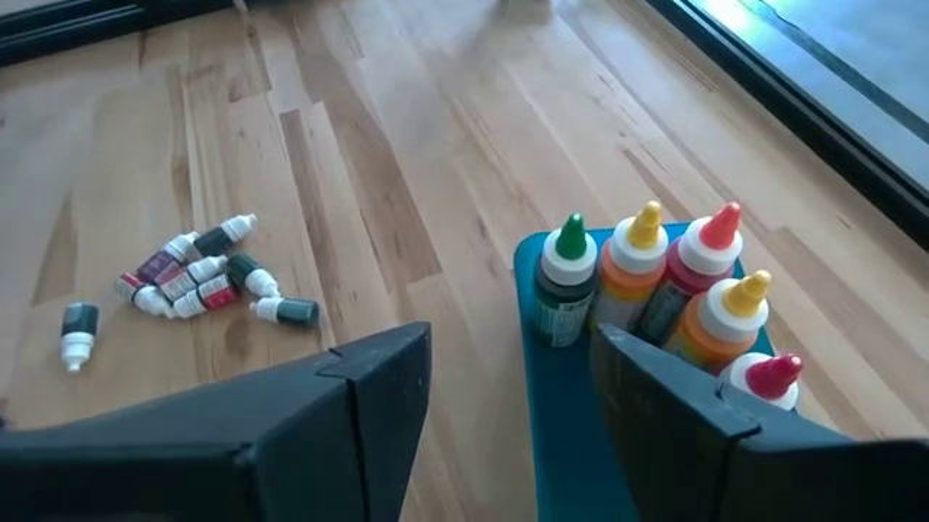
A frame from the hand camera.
(1) To come in line with the gripper, should the small bottle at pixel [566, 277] be moved right or left in this photo?
(1) right
(2) left
Solution: 2
(2) If the teal bin at pixel [582, 492] were slid to the small bottle, which way would it move in the image, down or up?
(1) up
(2) down
Solution: 1
(3) Please indicate whether the robot's gripper is to the left or right of the teal bin at pixel [582, 492] in the image.
(1) left
(2) right
Solution: 1
